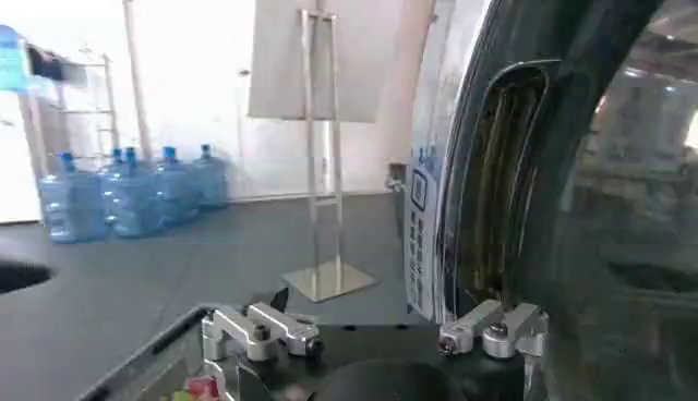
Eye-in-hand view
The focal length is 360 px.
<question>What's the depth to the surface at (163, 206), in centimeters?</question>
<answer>242 centimeters</answer>
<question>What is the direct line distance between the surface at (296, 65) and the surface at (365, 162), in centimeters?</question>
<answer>208 centimeters</answer>
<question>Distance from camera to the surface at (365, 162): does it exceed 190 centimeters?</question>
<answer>yep</answer>
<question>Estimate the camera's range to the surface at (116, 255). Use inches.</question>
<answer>78 inches</answer>
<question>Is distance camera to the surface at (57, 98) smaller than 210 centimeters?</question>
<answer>nope</answer>
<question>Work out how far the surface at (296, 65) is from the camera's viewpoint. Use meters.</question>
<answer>1.30 meters</answer>
